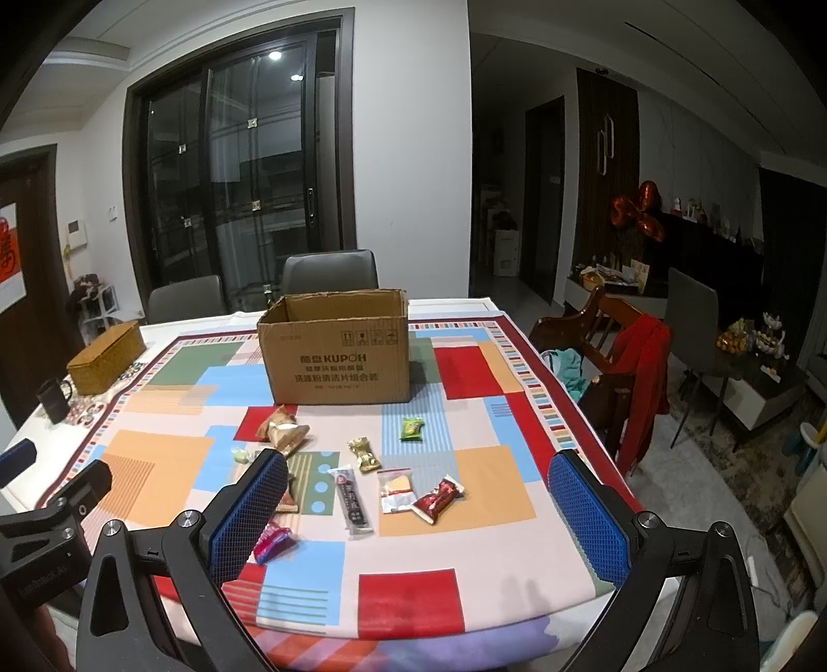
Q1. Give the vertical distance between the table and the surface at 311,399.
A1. 0.017 m

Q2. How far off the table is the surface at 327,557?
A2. 0.000 m

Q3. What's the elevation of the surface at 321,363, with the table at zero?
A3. 0.085 m

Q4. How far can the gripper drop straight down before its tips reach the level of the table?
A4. 0.229 m

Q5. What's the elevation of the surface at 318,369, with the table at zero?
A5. 0.073 m

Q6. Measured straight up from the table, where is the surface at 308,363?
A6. 0.085 m

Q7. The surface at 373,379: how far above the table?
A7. 0.052 m

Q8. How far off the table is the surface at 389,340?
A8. 0.118 m

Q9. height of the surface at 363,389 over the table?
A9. 0.034 m

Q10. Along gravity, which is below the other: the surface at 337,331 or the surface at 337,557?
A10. The surface at 337,557

